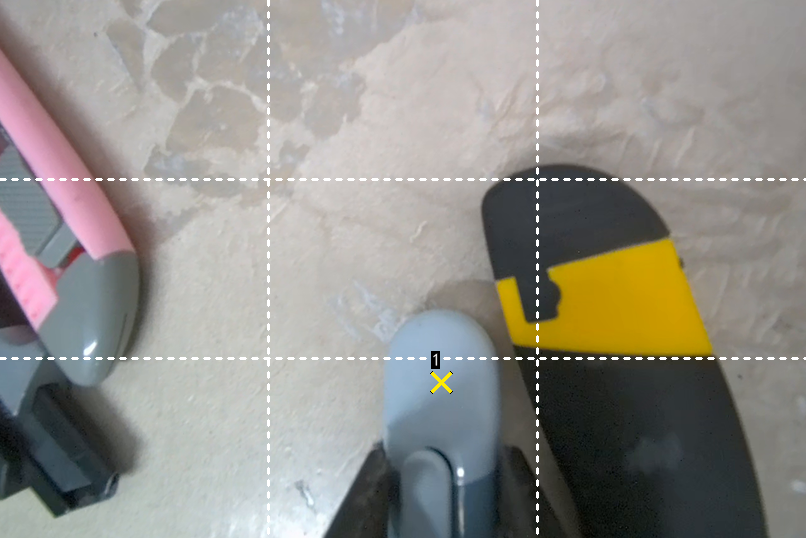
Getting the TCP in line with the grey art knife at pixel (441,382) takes zero inches left and one inch up.
